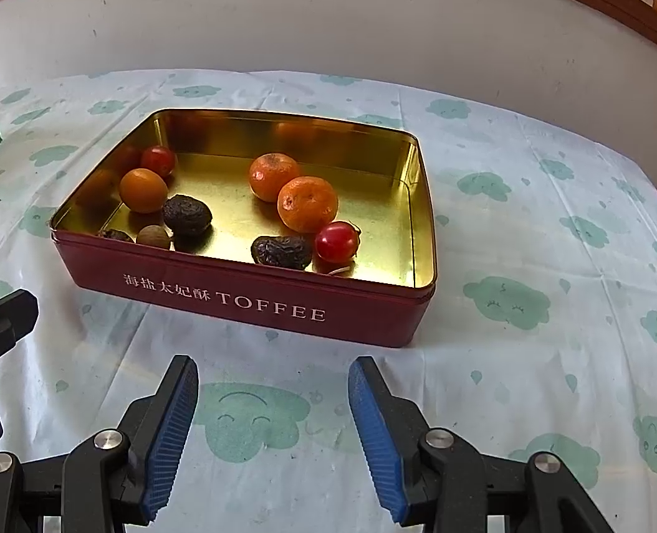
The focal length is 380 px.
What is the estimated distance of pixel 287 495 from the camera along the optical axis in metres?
0.157

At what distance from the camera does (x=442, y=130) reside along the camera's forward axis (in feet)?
1.417

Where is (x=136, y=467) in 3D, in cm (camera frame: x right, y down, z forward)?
(-3.8, 4.2, 6.3)

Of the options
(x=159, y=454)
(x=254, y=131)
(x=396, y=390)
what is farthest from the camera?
(x=254, y=131)

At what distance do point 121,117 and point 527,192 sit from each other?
478 mm

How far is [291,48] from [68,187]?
468 mm

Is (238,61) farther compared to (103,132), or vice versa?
(238,61)

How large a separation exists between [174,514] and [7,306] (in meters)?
0.119

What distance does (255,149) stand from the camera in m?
0.340

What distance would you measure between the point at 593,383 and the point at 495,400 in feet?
0.289

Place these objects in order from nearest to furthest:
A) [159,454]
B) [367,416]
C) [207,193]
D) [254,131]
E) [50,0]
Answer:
1. [159,454]
2. [367,416]
3. [207,193]
4. [254,131]
5. [50,0]

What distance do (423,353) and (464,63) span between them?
563 millimetres

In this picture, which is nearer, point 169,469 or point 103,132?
point 169,469

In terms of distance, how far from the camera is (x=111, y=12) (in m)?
0.549

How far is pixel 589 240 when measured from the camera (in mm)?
321

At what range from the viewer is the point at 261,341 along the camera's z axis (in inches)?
8.45

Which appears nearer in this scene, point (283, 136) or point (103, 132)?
point (283, 136)

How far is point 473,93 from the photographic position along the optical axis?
604mm

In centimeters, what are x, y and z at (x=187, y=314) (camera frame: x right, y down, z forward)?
(-8.5, 2.9, 22.0)

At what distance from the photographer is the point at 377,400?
0.095m

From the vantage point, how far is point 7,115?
16.81 inches

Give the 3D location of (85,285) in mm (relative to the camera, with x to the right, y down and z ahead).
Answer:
(-162, 13, 221)

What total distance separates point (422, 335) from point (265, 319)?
0.096 m
